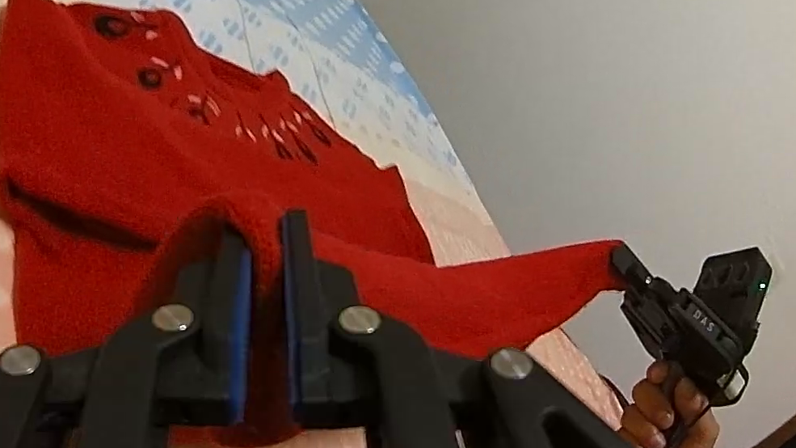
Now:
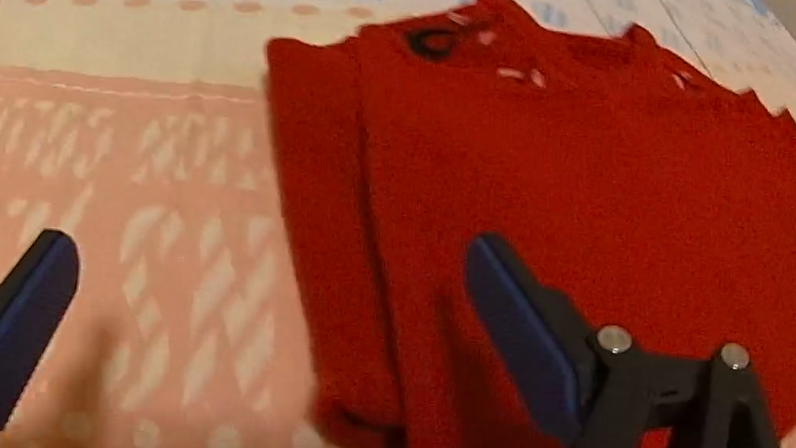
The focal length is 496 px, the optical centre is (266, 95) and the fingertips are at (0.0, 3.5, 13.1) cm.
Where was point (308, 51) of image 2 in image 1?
out of view
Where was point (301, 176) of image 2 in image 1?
[8, 67]
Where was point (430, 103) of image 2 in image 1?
[95, 56]
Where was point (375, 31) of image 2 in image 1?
[79, 6]
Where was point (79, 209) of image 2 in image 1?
out of view
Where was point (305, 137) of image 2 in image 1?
[17, 45]
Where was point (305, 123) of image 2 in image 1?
[19, 38]
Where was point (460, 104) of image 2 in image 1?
[114, 66]
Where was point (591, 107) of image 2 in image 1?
[211, 105]
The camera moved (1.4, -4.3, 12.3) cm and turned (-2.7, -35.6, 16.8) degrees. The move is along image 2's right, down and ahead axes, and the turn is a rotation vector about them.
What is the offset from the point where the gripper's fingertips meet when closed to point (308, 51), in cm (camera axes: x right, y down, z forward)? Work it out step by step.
In image 1: out of view, so can't triangulate
Estimated depth ≈ 22.1 cm
Right of the camera = (x − centre x) × depth ÷ focal length = (308 − 266) × 22.1 ÷ 496 = 1.9 cm
Down from the camera = (y − centre y) × depth ÷ focal length = (51 − 95) × 22.1 ÷ 496 = -2.0 cm
Offset = (right, down, depth) − fingertips = (1.9, -2.0, 22.1) − (0.0, 3.5, 13.1) = (1.9, -5.5, 9.0) cm
Between the fingers? no
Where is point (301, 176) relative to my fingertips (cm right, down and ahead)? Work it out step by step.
In image 1: (8, 67)
Lens distortion: significant, but it mostly cancels in the depth
Without the rotation = (8, 67) rotated by (2.7, 35.6, -16.8) degrees = (332, 72)
Parallax in y = 72 − 176 = -104 px
Pixels from centre = 72 − 95 = -23 px
Depth = (focal length × move down − pixels from centre × move ahead) ÷ parallax = (496 × (-4.3) − (-23) × 12.3) ÷ (-104) = (-2132.8 − (-282.9)) ÷ (-104) = -1849.9 ÷ (-104) = 17.8 cm
Right of the camera = (x − centre x) × depth ÷ focal length = (301 − 266) × 17.8 ÷ 496 = 1.3 cm
Down from the camera = (y − centre y) × depth ÷ focal length = (176 − 95) × 17.8 ÷ 496 = 2.9 cm
Offset = (right, down, depth) − fingertips = (1.3, 2.9, 17.8) − (0.0, 3.5, 13.1) = (1.3, -0.6, 4.7) cm
Between the fingers? no
